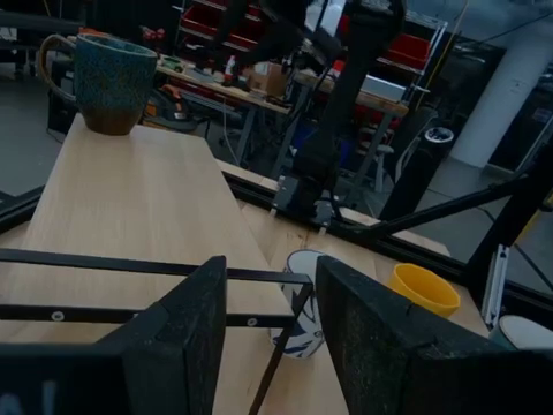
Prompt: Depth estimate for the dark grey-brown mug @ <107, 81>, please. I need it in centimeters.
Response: 43.5 cm

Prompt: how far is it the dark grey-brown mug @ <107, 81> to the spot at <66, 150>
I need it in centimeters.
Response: 10.1 cm

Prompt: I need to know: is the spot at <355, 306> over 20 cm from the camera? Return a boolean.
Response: false

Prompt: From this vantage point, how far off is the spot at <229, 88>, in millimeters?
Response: 2950 mm

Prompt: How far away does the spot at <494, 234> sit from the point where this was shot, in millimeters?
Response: 740 mm

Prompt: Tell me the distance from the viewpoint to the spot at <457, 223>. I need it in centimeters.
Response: 370.5 cm

